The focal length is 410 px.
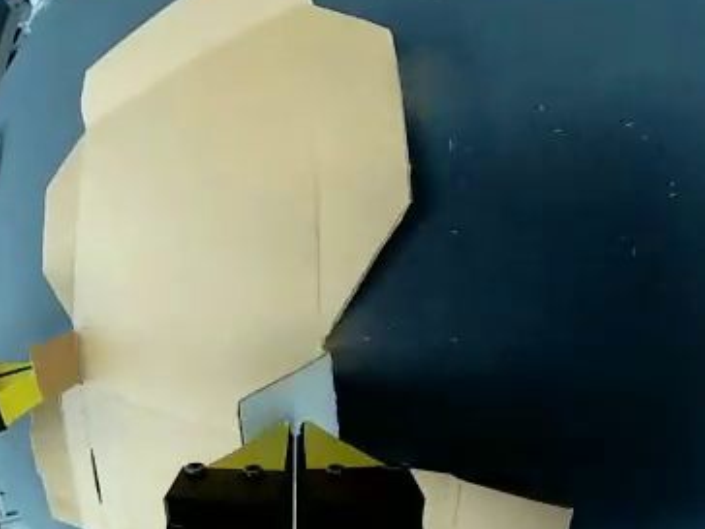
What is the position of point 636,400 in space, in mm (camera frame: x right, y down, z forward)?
(81, 36, 89)

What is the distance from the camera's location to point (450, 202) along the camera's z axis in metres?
0.12

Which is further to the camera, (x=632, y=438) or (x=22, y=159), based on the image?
(x=22, y=159)

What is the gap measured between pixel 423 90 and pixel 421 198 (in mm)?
36

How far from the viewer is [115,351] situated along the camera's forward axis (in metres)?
0.20

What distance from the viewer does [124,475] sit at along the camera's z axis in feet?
0.64

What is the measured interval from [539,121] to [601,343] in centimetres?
6.5

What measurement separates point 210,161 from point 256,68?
1.79 inches

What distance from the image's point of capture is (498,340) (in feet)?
0.36

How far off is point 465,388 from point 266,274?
8.1 cm

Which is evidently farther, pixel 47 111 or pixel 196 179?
pixel 47 111

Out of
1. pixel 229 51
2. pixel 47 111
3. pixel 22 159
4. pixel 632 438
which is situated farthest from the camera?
pixel 22 159

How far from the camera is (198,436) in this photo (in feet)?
0.54

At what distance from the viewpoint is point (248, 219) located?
0.504ft

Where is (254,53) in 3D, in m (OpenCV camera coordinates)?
(-0.040, -0.093, 0.157)

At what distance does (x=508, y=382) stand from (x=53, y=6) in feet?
1.97

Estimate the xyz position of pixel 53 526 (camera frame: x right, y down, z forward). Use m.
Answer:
(-0.307, 0.278, 0.276)

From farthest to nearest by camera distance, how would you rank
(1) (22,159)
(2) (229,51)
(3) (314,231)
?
(1) (22,159)
(2) (229,51)
(3) (314,231)

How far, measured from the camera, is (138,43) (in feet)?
0.64

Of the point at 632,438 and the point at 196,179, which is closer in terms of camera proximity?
the point at 632,438

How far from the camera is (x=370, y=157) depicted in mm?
129

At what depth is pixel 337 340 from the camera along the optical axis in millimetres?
135

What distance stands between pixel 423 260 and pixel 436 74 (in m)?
0.06
